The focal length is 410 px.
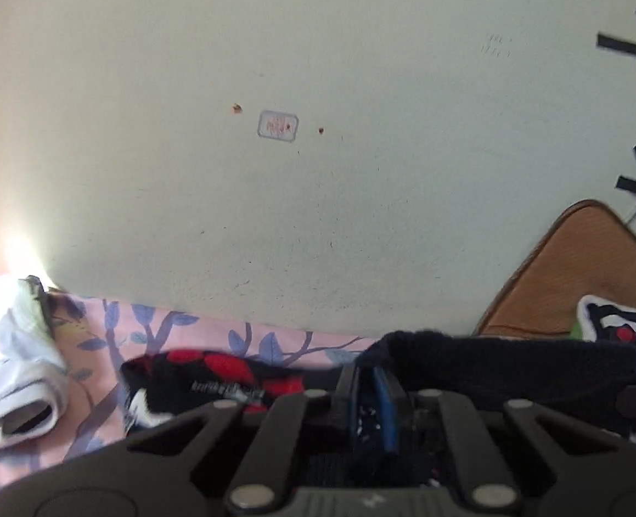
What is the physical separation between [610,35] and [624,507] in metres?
0.541

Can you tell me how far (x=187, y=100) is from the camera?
13.94 inches

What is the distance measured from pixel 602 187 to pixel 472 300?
0.792 feet

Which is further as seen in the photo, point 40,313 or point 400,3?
point 400,3

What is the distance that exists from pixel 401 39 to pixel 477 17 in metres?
0.089

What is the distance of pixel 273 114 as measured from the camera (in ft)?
1.217

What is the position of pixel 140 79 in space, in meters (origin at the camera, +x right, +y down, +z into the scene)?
(-0.175, -0.171, 0.337)

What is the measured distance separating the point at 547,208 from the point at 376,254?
226 mm

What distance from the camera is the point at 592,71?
371 mm

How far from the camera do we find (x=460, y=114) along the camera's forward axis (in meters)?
0.388

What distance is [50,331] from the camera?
27.9 centimetres

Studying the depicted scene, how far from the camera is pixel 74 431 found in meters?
0.236

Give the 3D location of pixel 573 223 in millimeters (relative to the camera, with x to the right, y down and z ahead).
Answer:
(322, -49, 442)

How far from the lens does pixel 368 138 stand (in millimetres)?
391

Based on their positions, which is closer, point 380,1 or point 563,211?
point 380,1

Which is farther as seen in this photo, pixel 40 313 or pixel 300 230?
pixel 300 230

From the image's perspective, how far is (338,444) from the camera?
0.292ft
